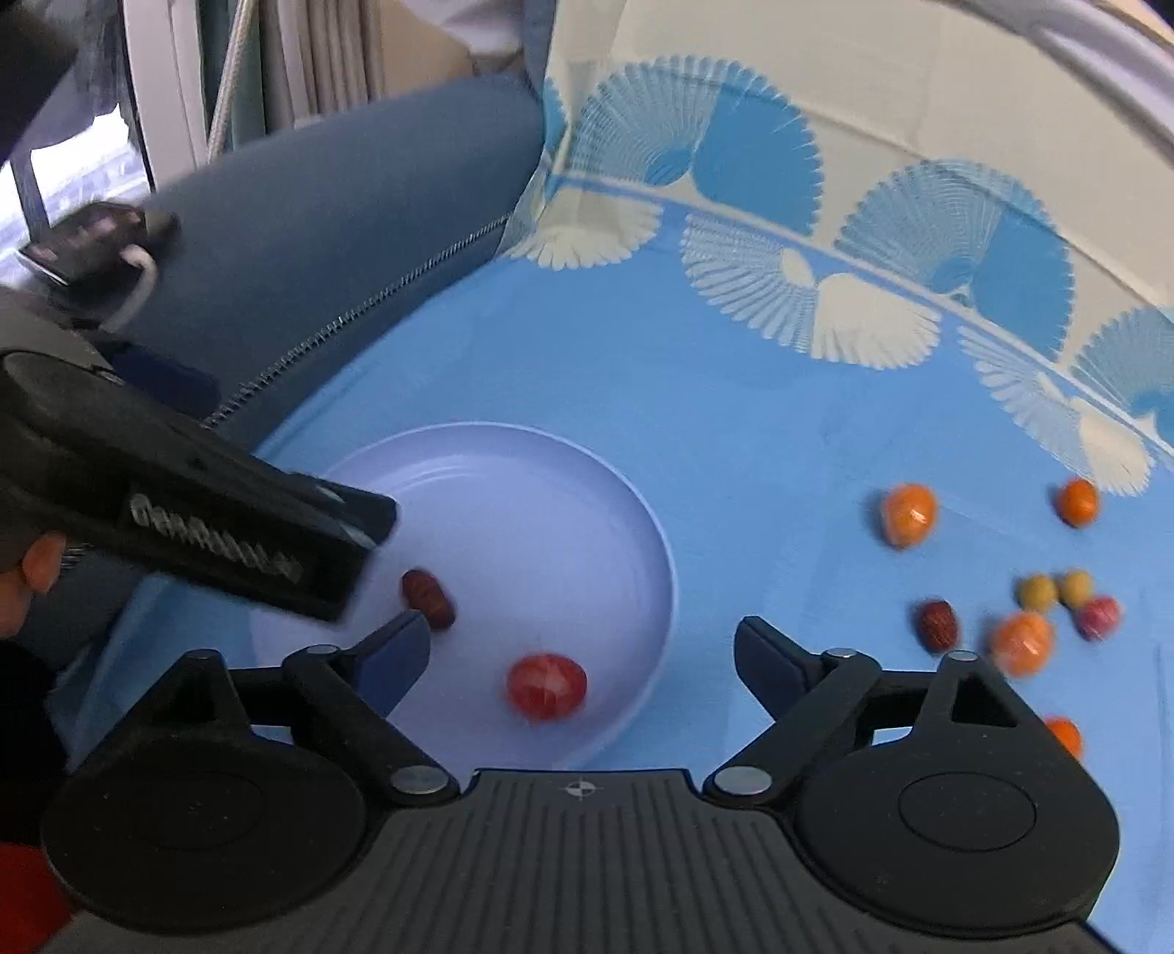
Input: How broad is the red fruit at (544,684)?
A. 0.069 metres B. 0.033 metres
Output: B
Input: Depth check: which is nearer the camera, the red fruit at (544,684) or the lilac plate at (548,551)?
A. the red fruit B. the lilac plate
Output: A
Input: How far off is the orange at (910,508) from whoever took this picture?
A. 0.618 metres B. 1.340 metres C. 0.131 metres D. 0.285 metres
Output: D
